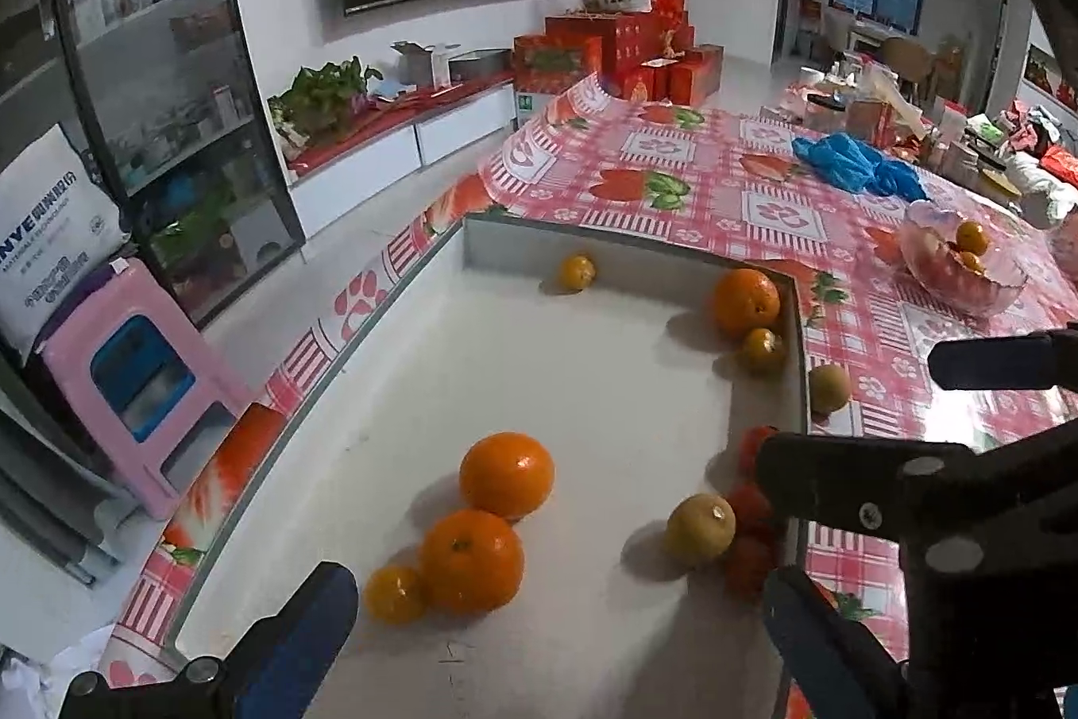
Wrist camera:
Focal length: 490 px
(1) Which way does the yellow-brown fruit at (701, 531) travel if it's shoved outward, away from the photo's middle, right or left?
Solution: right
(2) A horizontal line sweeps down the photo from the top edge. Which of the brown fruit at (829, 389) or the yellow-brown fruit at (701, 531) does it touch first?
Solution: the brown fruit
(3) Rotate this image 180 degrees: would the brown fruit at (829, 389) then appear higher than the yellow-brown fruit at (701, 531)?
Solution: no
